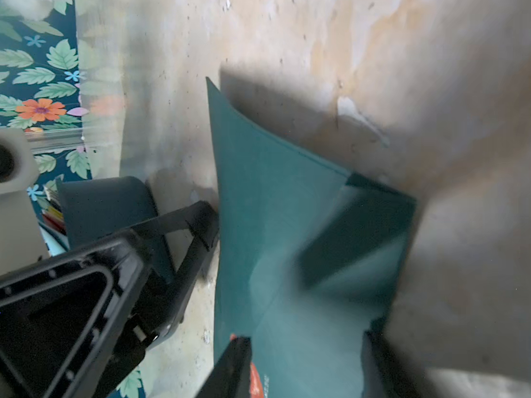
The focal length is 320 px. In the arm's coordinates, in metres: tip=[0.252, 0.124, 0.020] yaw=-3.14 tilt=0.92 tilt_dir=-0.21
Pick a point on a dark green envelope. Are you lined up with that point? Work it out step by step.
Dark green envelope: pixel (316, 225)
Going straight down, the gripper lands at: (329, 335)
Offset right in the image: about -0.007 m
Offset up in the image: about 0.033 m
Image right, in the arm's axes = (cos(yaw), sin(yaw)) = (cos(-3.14), sin(-3.14)) = (-1.000, -0.002)
Image up, in the arm's axes = (-sin(yaw), cos(yaw)) = (0.002, -1.000)
Move = offset right * image right + offset up * image up = -0.007 * (-1.000, -0.002) + 0.033 * (0.002, -1.000) = (0.007, -0.033) m
Goal = tip + move = (0.252, 0.124) + (0.007, -0.033) = (0.259, 0.091) m
Length of the move = sqrt(0.007^2 + (-0.033)^2) = 0.034 m
Lined up (within 0.02 m)? 0.034 >= 0.02, so no
